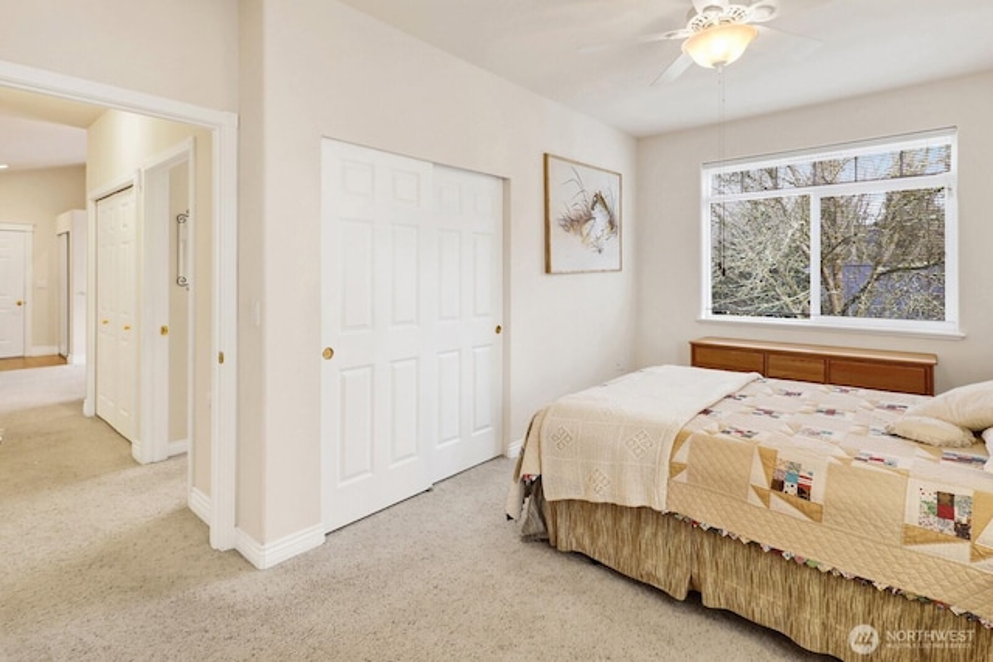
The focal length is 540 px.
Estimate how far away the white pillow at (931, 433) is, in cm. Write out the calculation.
Endpoints: (891, 422), (974, 442)
Real size: about 30.0 cm
Size in pixels = sqrt((974 - 891)^2 + (442 - 422)^2) = 85 px
Distance from the camera = focal length * real size / size in pixels = 540 * 30.0 / 85 = 190.6 cm
